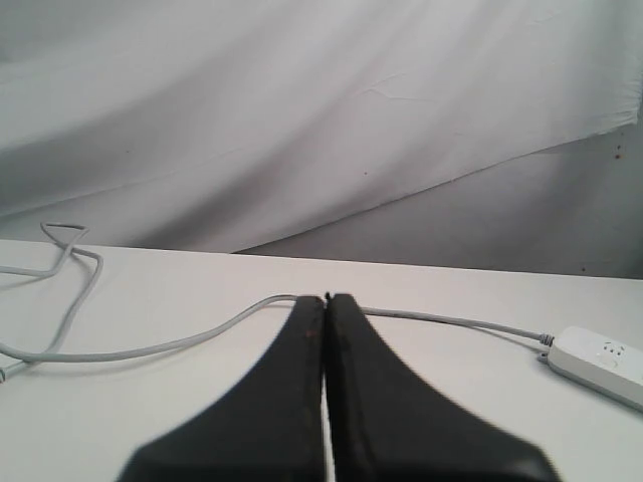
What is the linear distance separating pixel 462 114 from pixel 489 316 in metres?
0.352

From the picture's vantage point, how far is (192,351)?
0.455 metres

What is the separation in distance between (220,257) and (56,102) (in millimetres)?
305

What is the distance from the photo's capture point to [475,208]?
866mm

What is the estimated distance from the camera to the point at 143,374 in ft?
1.380

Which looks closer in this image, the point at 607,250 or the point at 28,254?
the point at 28,254

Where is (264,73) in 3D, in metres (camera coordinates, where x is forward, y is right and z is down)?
(0.707, -0.079, -0.207)

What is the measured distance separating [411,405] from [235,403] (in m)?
0.025

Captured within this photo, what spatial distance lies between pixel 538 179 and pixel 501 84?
0.591 feet

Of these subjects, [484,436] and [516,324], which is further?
[516,324]

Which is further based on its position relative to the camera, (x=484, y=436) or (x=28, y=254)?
(x=28, y=254)

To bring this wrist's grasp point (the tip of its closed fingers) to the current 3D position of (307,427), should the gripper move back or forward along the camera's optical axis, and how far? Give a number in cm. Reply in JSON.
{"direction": "back", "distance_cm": 5.7}

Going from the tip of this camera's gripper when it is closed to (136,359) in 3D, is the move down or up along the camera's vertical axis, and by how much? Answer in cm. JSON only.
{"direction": "down", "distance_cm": 9.2}

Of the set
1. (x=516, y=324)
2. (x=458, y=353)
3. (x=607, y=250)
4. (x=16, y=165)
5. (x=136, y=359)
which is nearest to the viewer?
(x=136, y=359)

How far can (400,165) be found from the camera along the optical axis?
816 mm

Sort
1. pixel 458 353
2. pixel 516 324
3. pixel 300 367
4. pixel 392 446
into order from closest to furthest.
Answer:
pixel 392 446
pixel 300 367
pixel 458 353
pixel 516 324

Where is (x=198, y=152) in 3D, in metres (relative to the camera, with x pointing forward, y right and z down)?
(0.731, -0.180, -0.099)

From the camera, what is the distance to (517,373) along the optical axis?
48.3 cm

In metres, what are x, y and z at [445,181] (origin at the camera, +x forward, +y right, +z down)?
(0.840, 0.213, -0.064)

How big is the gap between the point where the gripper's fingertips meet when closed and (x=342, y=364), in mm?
35

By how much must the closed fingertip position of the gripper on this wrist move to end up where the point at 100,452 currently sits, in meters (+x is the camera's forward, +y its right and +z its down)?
(0.222, -0.152, 0.128)

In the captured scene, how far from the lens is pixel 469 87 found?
0.774 metres

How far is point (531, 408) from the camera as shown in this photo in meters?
0.437

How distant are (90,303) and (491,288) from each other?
0.487m

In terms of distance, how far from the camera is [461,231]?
0.884 m

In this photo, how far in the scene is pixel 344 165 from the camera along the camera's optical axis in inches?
31.35

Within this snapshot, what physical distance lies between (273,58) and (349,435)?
0.687 meters
